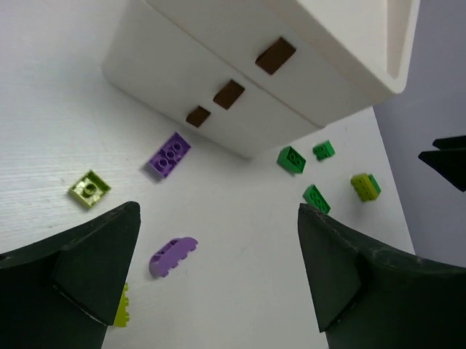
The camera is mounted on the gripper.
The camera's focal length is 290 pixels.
the green brick near column 290, row 160 fingertip range:
0.392 m
the purple lego near column 165, row 259 L/R:
Left
the purple lego near column 165, row 259 z distance from camera:
0.340 m
